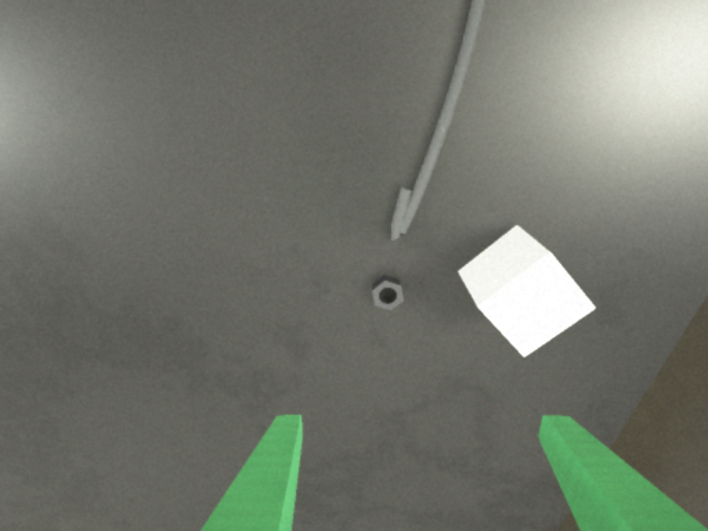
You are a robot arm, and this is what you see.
[request] From the camera's point of view, which is nearer: the nut seen at x=387, y=300 or the block seen at x=524, y=291?
[reply] The block
[request] Distance between the nut seen at x=387, y=300 and the block seen at x=524, y=291 please
Measure in meters.
[reply] 0.074 m
[request] Which is closest to the camera between pixel x=350, y=292 and pixel x=458, y=484?
[reply] Pixel x=350, y=292
